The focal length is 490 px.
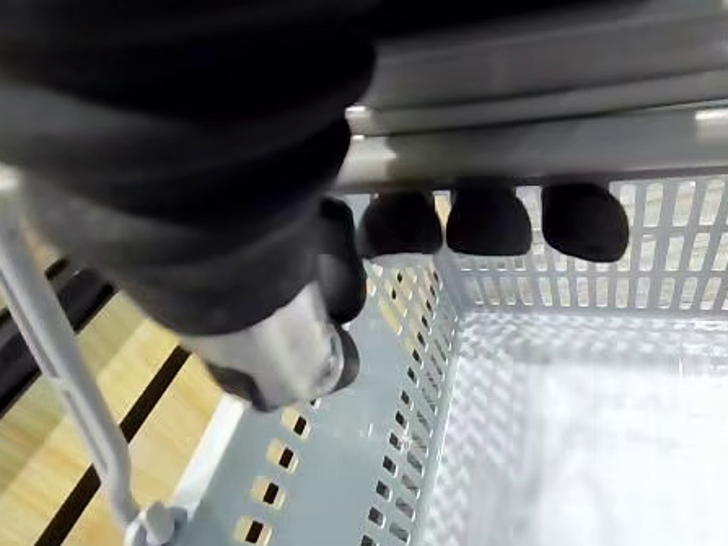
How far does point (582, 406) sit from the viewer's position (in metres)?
0.32

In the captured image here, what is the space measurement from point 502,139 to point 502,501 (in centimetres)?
27.9

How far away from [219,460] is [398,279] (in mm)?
156

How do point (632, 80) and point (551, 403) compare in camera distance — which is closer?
point (632, 80)

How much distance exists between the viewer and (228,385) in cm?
9.2

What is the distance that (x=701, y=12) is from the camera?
0.07 m

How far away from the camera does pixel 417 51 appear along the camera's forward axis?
0.270 ft

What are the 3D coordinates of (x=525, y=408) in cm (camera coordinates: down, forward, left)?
(9.1, 33.1, -10.9)

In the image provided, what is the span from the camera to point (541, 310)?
1.193ft

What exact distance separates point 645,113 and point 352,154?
0.186 feet

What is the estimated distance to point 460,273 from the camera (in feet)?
1.18

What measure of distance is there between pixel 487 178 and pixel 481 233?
0.01 meters

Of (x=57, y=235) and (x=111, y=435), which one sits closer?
(x=57, y=235)

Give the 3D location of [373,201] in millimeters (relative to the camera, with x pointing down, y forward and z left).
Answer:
(-17, 116, -3)

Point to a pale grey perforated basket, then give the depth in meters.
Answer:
(603, 458), 0.298 meters

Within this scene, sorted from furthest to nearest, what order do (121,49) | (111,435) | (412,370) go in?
(412,370) > (111,435) > (121,49)

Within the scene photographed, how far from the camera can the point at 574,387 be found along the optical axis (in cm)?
32.6

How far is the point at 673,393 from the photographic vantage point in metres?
0.30
